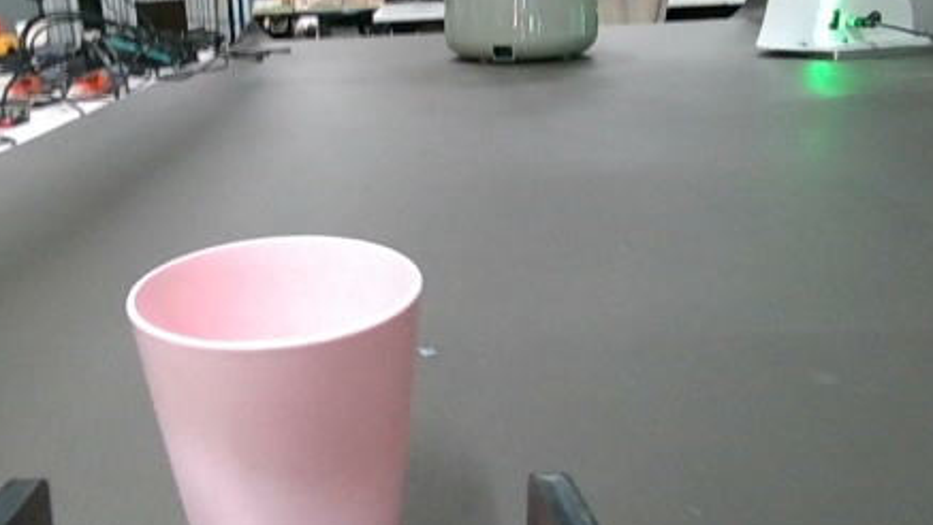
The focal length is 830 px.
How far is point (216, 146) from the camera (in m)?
0.799
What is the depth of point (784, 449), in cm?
26.7
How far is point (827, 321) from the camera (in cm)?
35.5
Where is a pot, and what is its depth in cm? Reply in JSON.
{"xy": [519, 1], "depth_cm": 124.0}
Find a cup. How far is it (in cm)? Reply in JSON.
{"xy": [310, 470], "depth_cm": 19.6}
